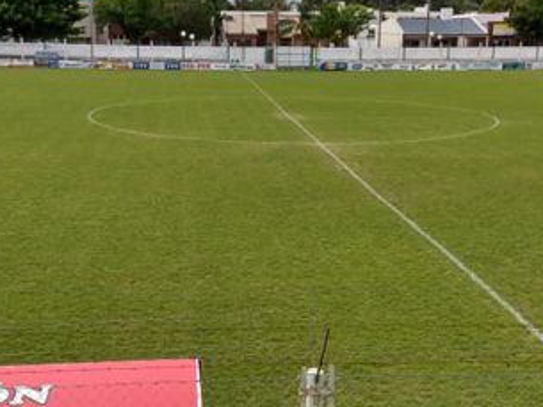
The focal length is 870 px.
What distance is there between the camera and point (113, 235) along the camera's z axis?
522 inches

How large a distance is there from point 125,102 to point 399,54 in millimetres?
43303

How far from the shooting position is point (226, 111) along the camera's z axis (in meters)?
32.2

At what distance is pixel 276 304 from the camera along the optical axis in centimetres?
1017

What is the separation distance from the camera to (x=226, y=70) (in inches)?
2573

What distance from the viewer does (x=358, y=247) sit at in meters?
12.7

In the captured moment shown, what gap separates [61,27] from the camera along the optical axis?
76.2m

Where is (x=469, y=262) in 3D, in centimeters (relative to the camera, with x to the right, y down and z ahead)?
(270, 80, 1201)

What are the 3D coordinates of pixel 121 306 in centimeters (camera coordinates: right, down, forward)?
(-172, 119, 997)

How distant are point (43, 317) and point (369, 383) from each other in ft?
12.3

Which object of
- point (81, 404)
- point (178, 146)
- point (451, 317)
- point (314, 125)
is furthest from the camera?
point (314, 125)

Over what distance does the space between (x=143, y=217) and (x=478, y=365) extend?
291 inches

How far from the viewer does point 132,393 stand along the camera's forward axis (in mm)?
4593

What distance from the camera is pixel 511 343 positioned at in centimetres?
910

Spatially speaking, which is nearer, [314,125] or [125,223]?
[125,223]

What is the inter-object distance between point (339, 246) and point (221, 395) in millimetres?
5425

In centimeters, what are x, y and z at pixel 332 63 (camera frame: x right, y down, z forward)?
(469, -1094, 6809)

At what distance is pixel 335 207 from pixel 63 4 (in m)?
66.2

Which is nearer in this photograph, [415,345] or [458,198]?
[415,345]

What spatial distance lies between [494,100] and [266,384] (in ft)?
106

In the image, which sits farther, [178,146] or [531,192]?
[178,146]

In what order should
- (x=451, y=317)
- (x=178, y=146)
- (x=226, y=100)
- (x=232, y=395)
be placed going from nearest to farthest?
(x=232, y=395) → (x=451, y=317) → (x=178, y=146) → (x=226, y=100)

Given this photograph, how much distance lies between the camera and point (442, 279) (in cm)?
1118
